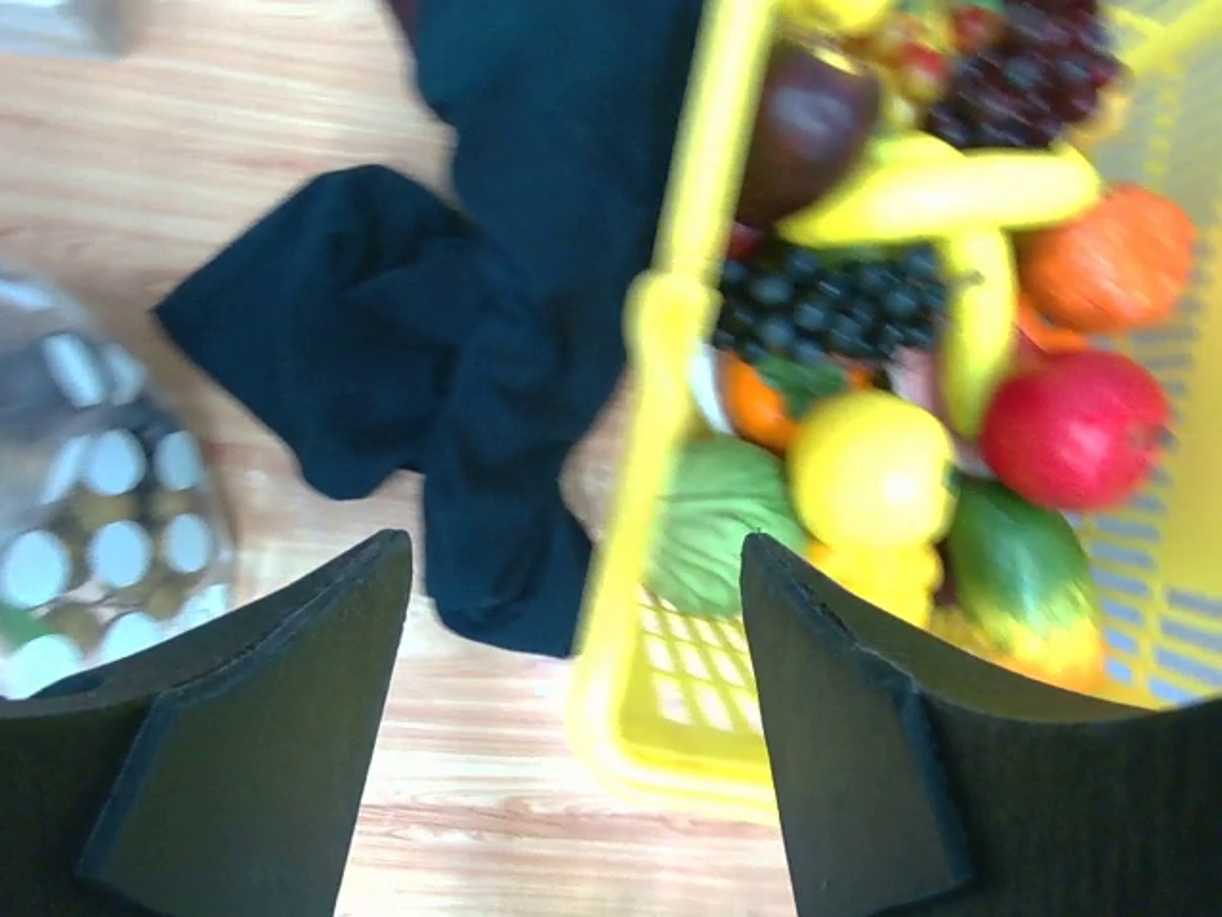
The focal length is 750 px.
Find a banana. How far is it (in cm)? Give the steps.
Position in the image: (905, 199)
Endpoints: (937, 158), (942, 235)
Apparent size = √((942 - 937)² + (235 - 158)²) = 77 px
Actual size ≈ 3.6 cm
Distance from the camera = focal length · actual size / apparent size = 750 · 3.6 / 77 = 35.1 cm
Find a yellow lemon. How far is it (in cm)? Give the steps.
Position in the image: (871, 457)
Endpoints: (789, 469), (953, 469)
Apparent size = 953 - 789 = 164 px
Actual size ≈ 7.5 cm
Distance from the camera = focal length · actual size / apparent size = 750 · 7.5 / 164 = 34.3 cm
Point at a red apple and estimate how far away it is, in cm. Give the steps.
Position in the image: (1075, 425)
Endpoints: (1074, 354), (1074, 509)
Apparent size = 509 - 354 = 155 px
Actual size ≈ 7.3 cm
Distance from the camera = focal length · actual size / apparent size = 750 · 7.3 / 155 = 35.3 cm
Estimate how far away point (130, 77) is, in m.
0.431
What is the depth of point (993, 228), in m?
0.371
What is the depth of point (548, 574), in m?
0.411
